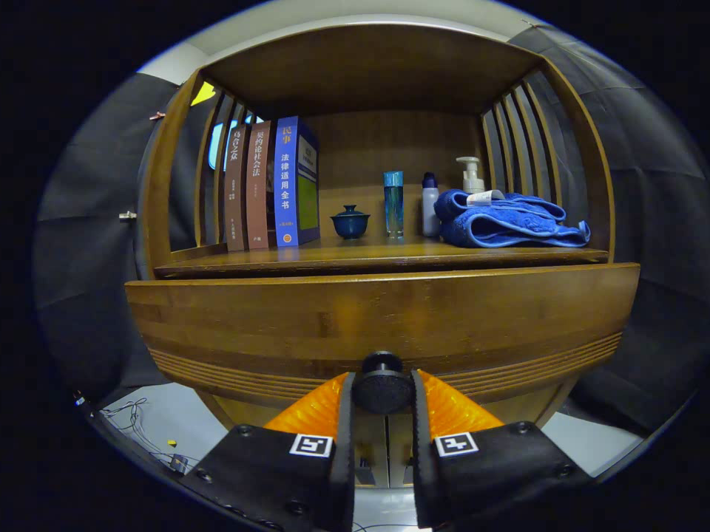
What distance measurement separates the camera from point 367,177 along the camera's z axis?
50.4cm

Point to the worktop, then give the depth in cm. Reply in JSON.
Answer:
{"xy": [380, 259], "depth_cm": 18.6}

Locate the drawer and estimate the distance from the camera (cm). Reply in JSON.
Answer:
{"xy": [380, 322], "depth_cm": 14.3}

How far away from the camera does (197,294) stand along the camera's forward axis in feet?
0.504

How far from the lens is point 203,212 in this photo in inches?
12.10

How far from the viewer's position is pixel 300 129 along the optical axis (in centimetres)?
36.4

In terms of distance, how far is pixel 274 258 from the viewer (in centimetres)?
23.0

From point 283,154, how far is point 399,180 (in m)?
0.211

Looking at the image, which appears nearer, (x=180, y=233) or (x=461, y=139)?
(x=461, y=139)

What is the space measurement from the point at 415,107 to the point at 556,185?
399 millimetres

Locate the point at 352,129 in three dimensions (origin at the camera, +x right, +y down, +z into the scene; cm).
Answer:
(-1.8, -36.9, 48.8)

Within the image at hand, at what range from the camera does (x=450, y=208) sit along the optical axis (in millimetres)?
259

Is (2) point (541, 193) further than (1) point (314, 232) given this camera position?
No

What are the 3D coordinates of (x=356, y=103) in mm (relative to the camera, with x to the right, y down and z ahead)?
(-12, -431, 439)

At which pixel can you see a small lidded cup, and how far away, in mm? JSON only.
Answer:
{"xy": [350, 222], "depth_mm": 421}

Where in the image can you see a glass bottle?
[393,203]

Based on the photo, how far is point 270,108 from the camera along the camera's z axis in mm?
419

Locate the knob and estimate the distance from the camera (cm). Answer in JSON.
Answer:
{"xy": [381, 386], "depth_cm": 11.0}

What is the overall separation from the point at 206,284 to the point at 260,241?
0.252 metres

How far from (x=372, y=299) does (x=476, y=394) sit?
11.5cm

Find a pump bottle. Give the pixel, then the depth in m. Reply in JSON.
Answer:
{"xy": [471, 175], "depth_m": 0.400}

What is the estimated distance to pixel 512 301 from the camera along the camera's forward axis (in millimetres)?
132

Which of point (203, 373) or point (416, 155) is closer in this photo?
point (203, 373)
